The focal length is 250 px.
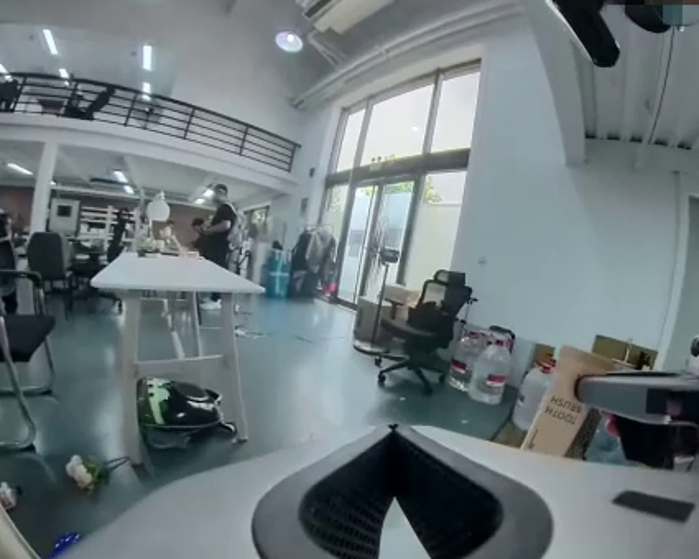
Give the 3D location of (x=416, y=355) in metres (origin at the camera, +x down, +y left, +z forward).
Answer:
(0.637, -0.555, 1.942)

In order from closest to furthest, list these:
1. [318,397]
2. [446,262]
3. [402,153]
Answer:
[318,397] → [446,262] → [402,153]

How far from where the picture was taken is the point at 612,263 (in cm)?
144.5

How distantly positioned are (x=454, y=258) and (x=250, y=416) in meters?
2.47

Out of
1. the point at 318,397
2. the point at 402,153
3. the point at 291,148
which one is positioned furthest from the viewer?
the point at 291,148

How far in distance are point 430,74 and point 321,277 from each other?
12.975 ft

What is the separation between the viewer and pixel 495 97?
234.7 cm

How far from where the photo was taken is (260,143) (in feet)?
16.97

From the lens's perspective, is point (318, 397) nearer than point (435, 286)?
Yes

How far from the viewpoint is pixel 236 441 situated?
0.97 m

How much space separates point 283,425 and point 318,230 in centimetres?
368.7

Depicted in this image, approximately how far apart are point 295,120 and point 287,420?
634.6 centimetres

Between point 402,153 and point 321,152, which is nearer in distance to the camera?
point 402,153

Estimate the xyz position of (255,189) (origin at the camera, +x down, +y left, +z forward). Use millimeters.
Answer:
(-2151, 2258, 5769)

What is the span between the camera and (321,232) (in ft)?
14.58

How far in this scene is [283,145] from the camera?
5493mm

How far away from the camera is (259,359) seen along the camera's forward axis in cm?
188.2

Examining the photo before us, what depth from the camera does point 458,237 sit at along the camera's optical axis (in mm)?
2644

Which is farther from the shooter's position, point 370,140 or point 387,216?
point 370,140

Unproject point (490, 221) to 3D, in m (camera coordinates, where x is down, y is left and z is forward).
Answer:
(-0.653, -1.485, 2.366)

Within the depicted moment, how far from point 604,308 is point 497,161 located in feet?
6.12

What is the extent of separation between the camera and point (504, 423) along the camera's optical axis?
1.36 metres

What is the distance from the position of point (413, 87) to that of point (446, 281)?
11.922 ft
